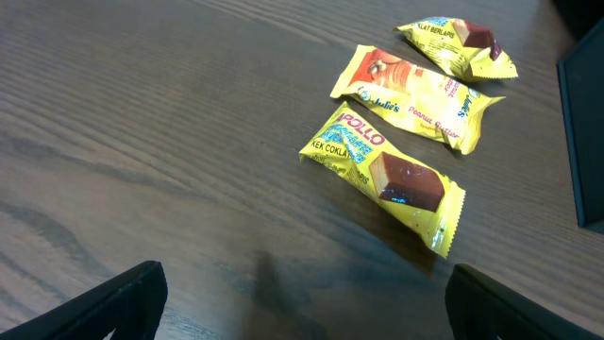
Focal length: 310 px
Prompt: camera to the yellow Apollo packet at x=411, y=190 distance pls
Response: 0.186 m.

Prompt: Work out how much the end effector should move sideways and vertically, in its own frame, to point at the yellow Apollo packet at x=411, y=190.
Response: Right 0.066 m, down 0.021 m.

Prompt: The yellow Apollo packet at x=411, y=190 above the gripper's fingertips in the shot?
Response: Yes.

